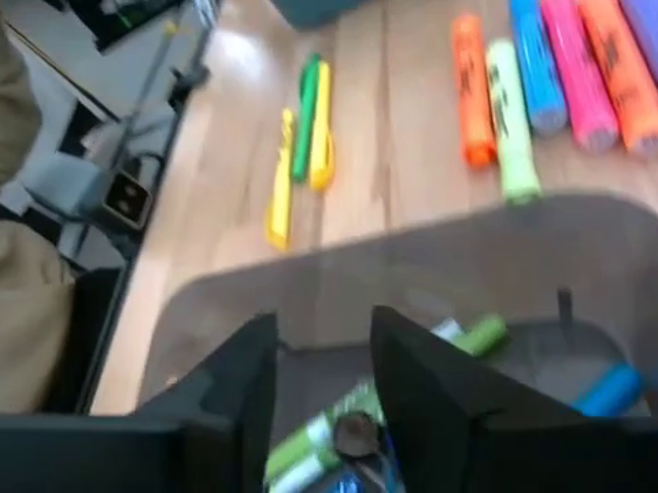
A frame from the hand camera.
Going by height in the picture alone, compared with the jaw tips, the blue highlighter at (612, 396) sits lower.
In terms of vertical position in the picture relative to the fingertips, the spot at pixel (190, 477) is further down.
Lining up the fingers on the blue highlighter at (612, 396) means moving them 4.6 inches right and 2.1 inches down.
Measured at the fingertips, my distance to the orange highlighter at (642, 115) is 8.0 inches.
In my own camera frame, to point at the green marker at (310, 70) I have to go up.
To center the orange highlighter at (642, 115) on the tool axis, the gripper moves 6.3 inches right and 1.7 inches up.
